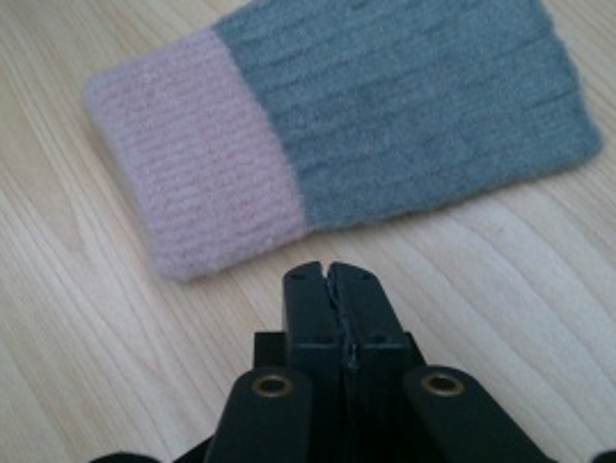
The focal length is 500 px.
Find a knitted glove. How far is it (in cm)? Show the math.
Position in the image: (349, 108)
Opposite edges: (121, 167), (556, 40)
Span in pixels = √((556 − 121)² + (167 − 40)²) = 453 px
Real span ≈ 16.0 cm
Distance from the camera = focal length × real span / span in pixels = 500 × 16.0 / 453 = 17.7 cm
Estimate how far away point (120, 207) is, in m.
0.175
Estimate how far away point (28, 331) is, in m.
0.168
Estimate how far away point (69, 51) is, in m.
0.190
